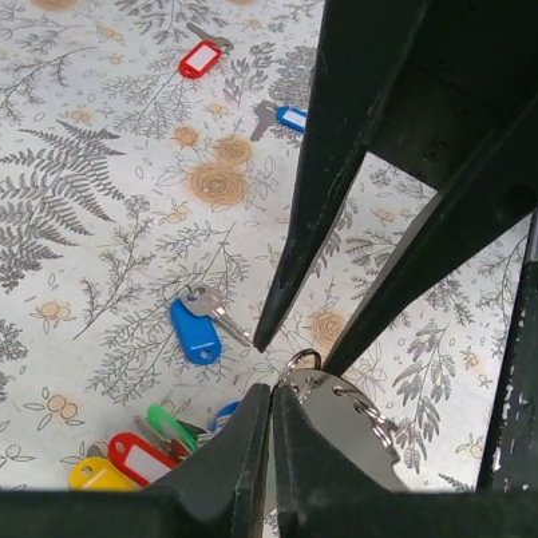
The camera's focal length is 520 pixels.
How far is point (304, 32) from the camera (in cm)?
51.5
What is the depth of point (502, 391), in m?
0.337
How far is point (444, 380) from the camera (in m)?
0.331
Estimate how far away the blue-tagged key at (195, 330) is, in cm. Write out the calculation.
Physical span ≈ 2.2 cm
Endpoints: (178, 337), (213, 324)
Span in the image = √((213 - 178)² + (337 - 324)²) = 37 px
Distance from the camera = focal length × physical span / span in the image = 520 × 2.2 / 37 = 30.9 cm
